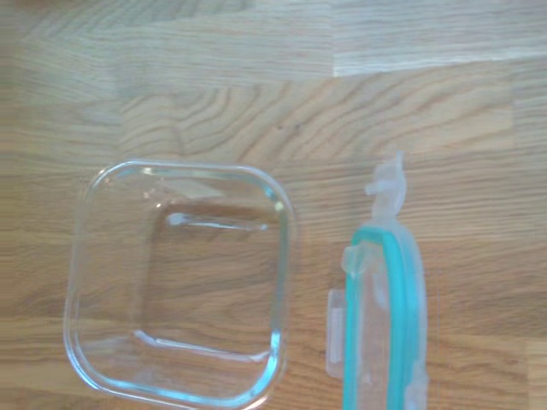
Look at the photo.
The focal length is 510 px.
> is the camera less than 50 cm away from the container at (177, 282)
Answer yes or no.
yes
